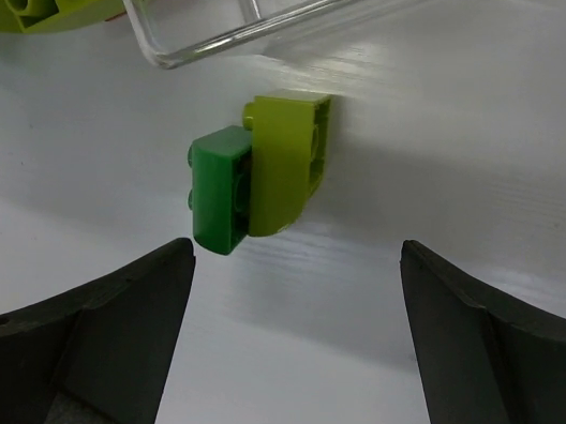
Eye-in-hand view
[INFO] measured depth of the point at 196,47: 157 mm
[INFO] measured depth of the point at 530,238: 148 mm
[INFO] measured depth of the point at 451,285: 97 mm
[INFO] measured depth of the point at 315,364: 193 mm
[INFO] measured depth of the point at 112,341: 94 mm
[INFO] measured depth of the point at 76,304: 89 mm
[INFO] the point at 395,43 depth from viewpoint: 139 mm
